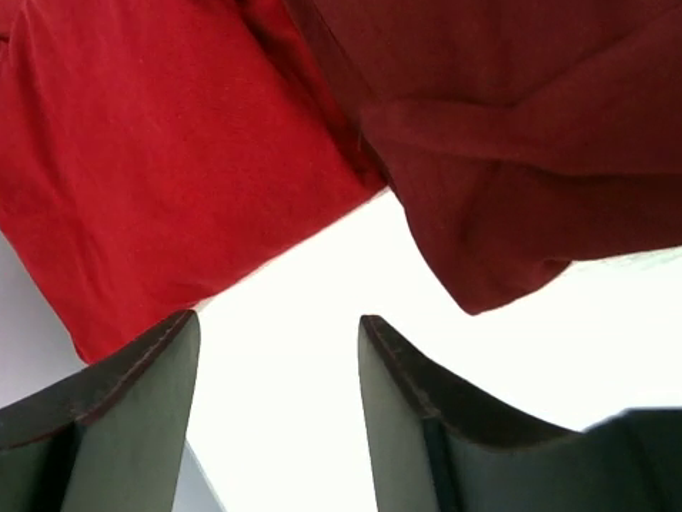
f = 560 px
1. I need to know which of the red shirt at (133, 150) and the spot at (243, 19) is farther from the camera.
The red shirt at (133, 150).
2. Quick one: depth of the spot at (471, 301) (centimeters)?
24.7 cm.
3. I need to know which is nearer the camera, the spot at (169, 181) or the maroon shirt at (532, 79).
The maroon shirt at (532, 79).
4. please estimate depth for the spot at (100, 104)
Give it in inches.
11.6 in.
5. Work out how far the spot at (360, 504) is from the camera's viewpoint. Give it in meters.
0.340 m.
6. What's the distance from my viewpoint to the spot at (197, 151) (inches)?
10.0 in.
